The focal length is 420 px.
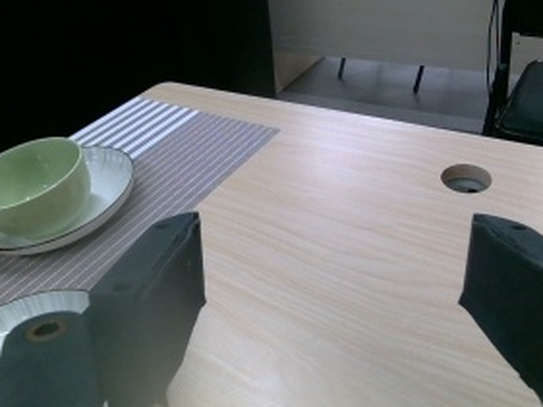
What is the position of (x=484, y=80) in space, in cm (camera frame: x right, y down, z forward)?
(97.1, -56.5, 186.4)

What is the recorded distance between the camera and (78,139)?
25.21 inches

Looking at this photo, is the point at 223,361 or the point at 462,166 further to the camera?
the point at 462,166

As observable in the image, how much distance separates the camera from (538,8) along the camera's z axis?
72.6cm

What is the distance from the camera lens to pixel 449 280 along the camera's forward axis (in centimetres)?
33.3

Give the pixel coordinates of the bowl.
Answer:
(28,188)

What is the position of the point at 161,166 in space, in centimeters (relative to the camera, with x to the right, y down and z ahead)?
(-13.9, -4.6, 54.3)

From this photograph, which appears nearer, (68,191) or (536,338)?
(536,338)

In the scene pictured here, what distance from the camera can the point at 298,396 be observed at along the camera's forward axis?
28.5cm

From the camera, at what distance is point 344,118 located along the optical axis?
55.6 centimetres

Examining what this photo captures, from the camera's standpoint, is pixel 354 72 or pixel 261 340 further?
pixel 354 72

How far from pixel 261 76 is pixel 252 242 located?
1.310m

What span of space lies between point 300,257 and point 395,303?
0.315 ft

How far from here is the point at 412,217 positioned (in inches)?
15.56

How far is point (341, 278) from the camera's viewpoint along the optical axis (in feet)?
1.164

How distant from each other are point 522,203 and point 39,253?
19.23 inches

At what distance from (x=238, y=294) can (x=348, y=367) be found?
115 millimetres

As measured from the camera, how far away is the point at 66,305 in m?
0.342
